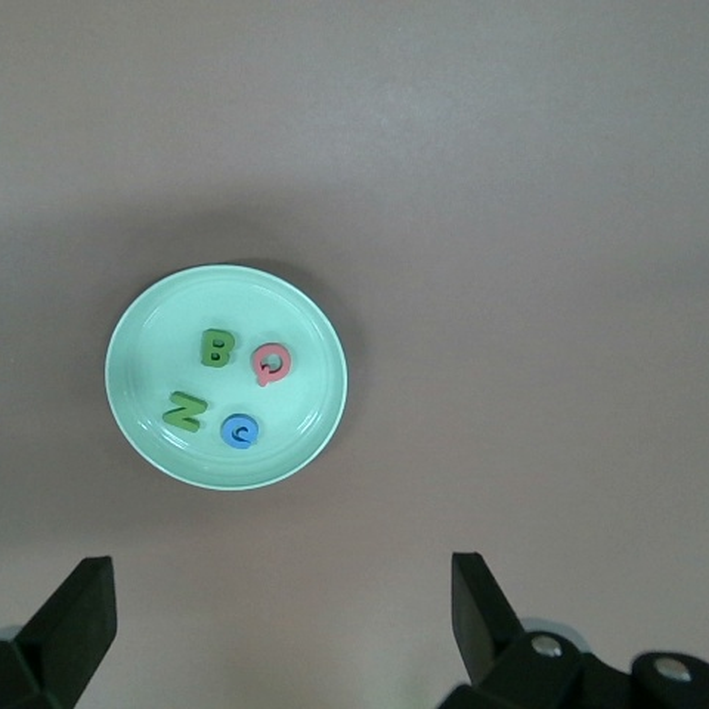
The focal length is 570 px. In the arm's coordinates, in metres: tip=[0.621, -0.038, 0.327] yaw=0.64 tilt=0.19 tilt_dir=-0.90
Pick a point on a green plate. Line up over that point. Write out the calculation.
Green plate: at (177, 383)
Spot straight below the gripper: (300, 311)
Gap right in the image ≈ -0.107 m
Gap up in the image ≈ -0.062 m
Image right, in the arm's axes = (cos(yaw), sin(yaw)) = (cos(0.64), sin(0.64)) = (0.802, 0.597)
Image up, in the arm's axes = (-sin(yaw), cos(yaw)) = (-0.597, 0.802)
Move = gap right × image right + gap up × image up = -0.107 × (0.802, 0.597) + (-0.062) × (-0.597, 0.802) = (-0.049, -0.114) m
New position = tip + move = (0.621, -0.038) + (-0.049, -0.114) = (0.572, -0.152) m
Length of the move = √((-0.049)² + (-0.114)²) = 0.124 m
Lined up before moving (within 0.02 m)? 0.124 ≥ 0.02, so no
